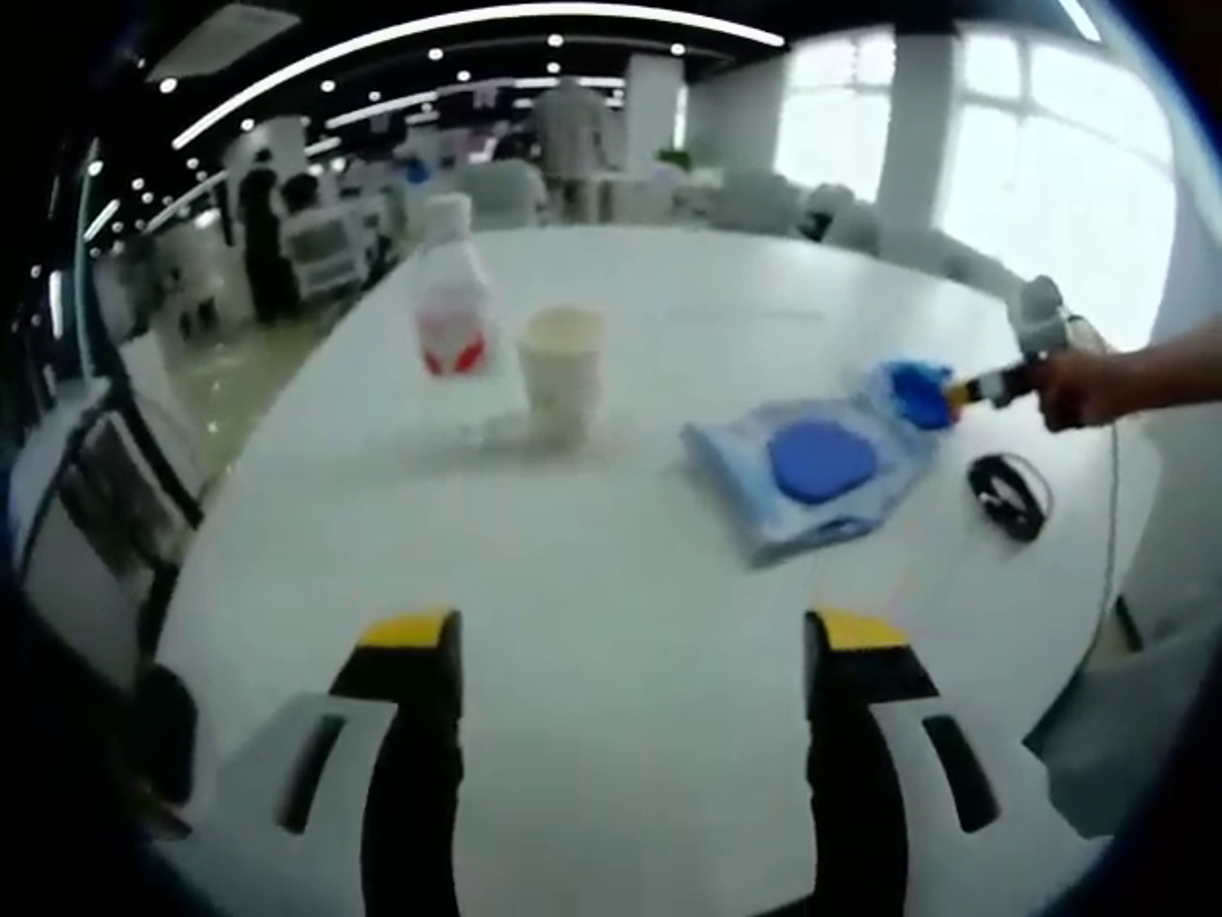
1. Is the part of the blue plastic bag at pixel (919, 392) lost if only the left half of the frame is kept?
yes
2. Measuring how far the light-blue wipes pack is from the paper cup, with the tape's end hooked on the paper cup, which way does the tape run across the photo: right or left?
right
3. After rotating the picture half a turn, is the paper cup on the left or right of the light-blue wipes pack?
right
